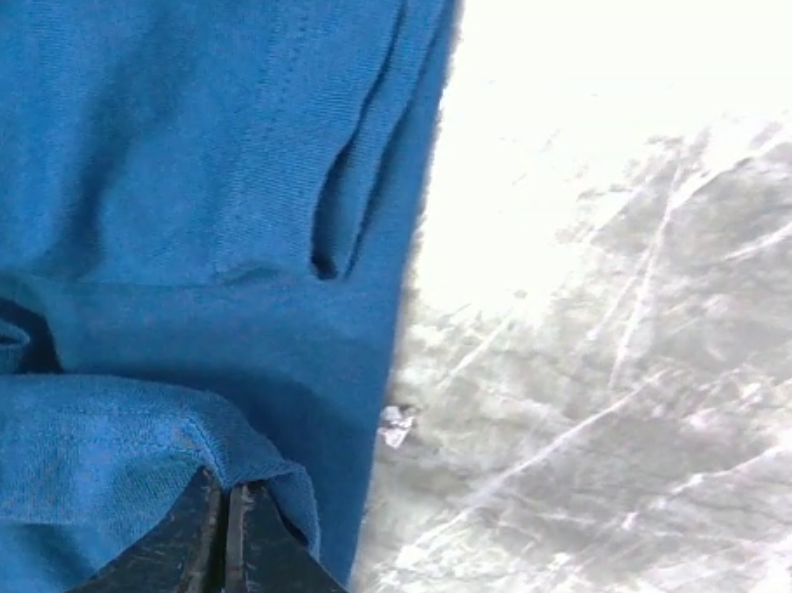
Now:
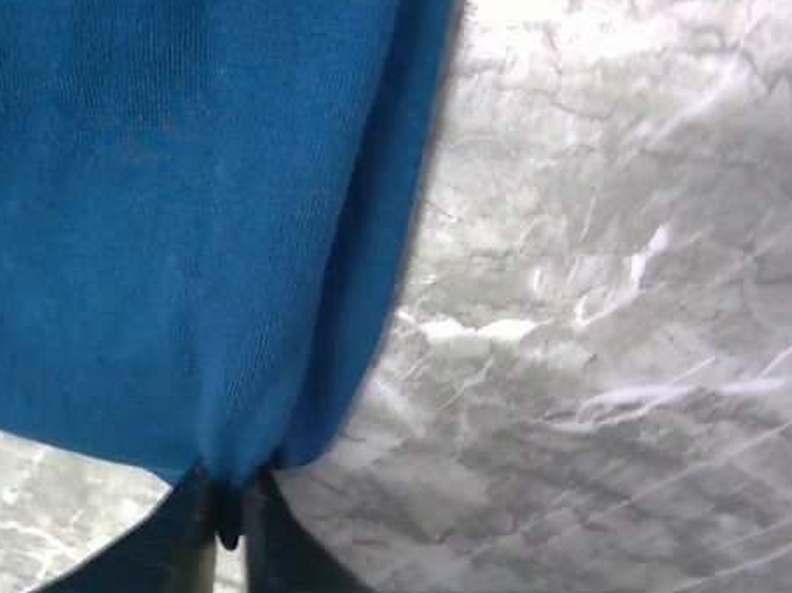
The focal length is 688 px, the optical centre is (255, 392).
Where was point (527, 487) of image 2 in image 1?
out of view
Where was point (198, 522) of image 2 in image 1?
on the gripper
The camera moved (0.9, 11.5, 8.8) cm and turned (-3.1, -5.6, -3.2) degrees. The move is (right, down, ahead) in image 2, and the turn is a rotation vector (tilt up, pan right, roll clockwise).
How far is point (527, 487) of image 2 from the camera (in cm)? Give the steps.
Match in image 1: out of view, so can't triangulate
Depth by eye ≈ 12.7 cm
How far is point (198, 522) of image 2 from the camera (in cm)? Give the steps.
Match in image 1: it moves with the camera, so can't triangulate
Depth by eye ≈ 12.2 cm
